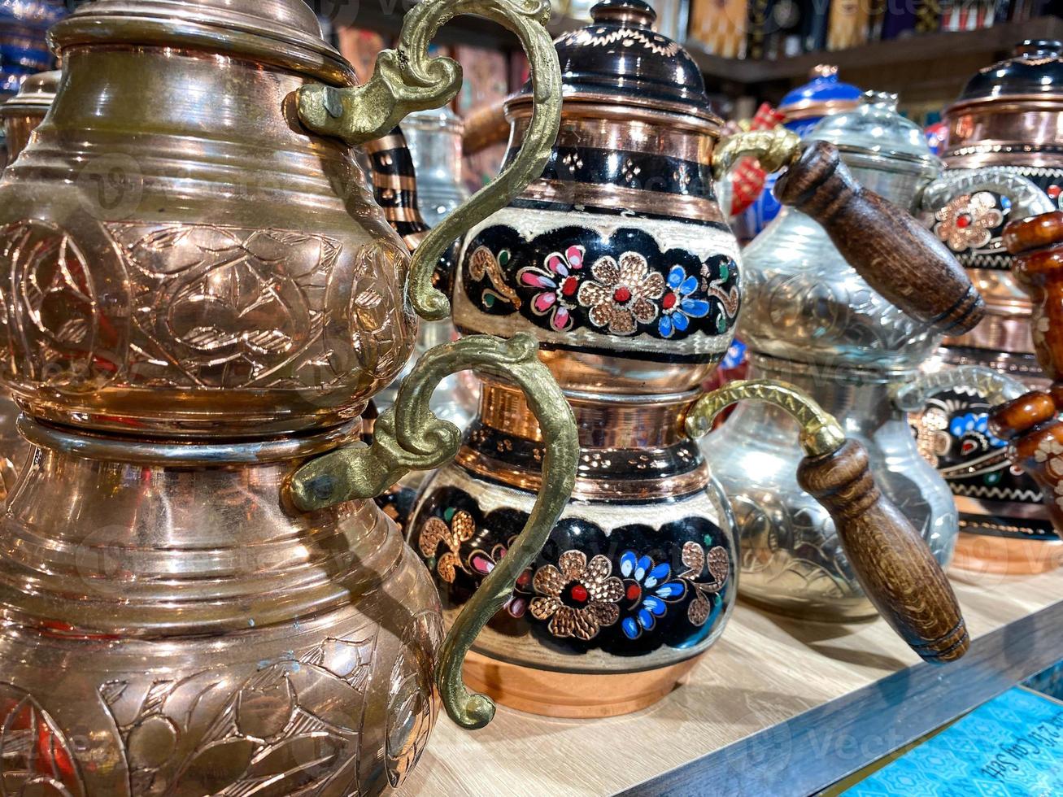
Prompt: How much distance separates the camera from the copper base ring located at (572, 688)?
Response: The camera is 23.0 inches from the copper base ring located at (572, 688).

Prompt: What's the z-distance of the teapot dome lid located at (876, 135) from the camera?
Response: It's roughly 27.9 inches from the lens.

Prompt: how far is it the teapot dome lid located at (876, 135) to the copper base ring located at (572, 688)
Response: I'd say 14.3 inches.

